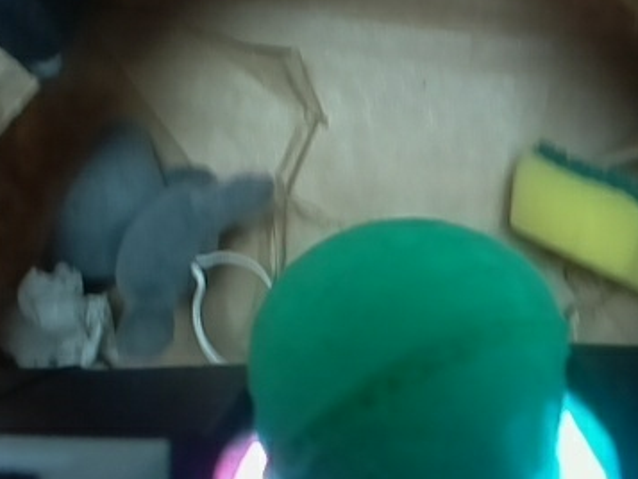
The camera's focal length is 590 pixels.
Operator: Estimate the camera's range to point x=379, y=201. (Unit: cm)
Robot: I'd estimate 21.1 cm.
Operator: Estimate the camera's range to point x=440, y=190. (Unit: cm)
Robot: I'd estimate 21.0 cm.
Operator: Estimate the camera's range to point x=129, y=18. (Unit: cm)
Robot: I'd estimate 21.2 cm.
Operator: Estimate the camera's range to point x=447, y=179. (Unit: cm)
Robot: I'd estimate 21.0 cm.
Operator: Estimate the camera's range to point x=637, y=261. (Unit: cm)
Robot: I'd estimate 19.3 cm.
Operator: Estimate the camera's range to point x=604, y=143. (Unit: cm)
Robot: I'd estimate 20.4 cm.
